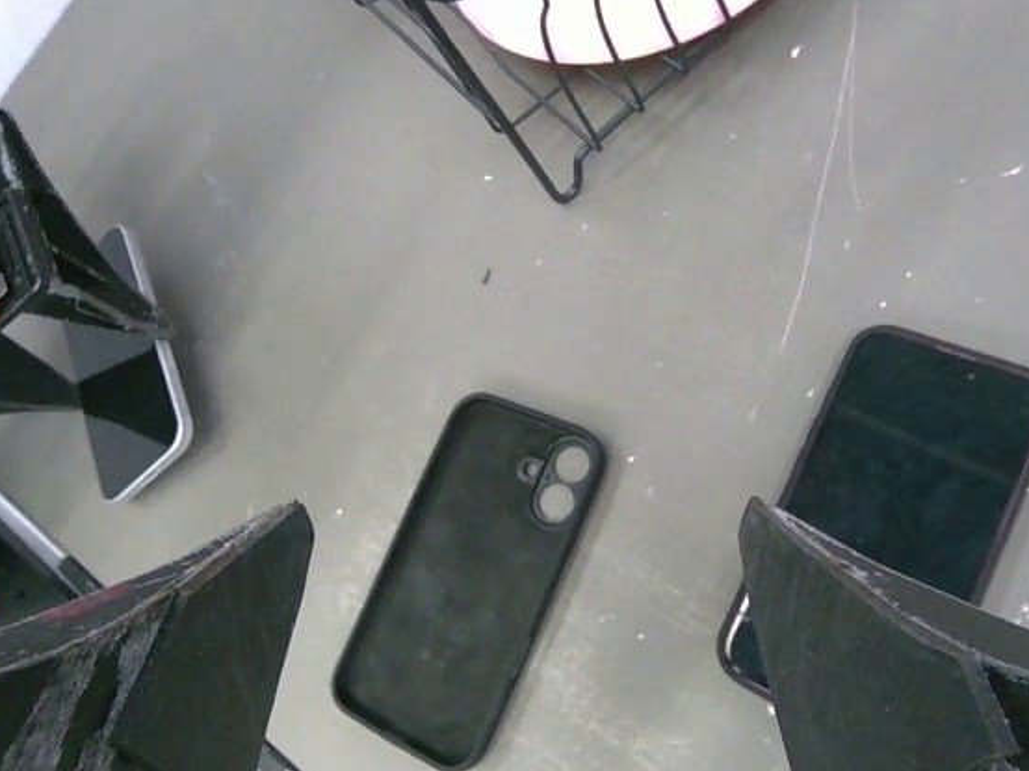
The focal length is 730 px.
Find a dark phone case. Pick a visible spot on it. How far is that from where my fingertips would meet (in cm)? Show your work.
Where the fingertips would meet: pixel (525, 519), depth ≈ 14.9 cm
Dark phone case: pixel (452, 617), depth ≈ 31.5 cm
Forward = object depth − fingertip depth = 31.5 − 14.9 = 16.6 cm
Right of the fingertips ≈ -3.6 cm
Down from the fingertips ≈ 6.5 cm
Straight-line distance = √(forward² + right² + down²) = √(16.6² + (-3.6)² + 6.5²) = 18.2 cm
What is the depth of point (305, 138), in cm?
42.3
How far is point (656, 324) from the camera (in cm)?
32.6
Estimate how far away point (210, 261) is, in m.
0.418
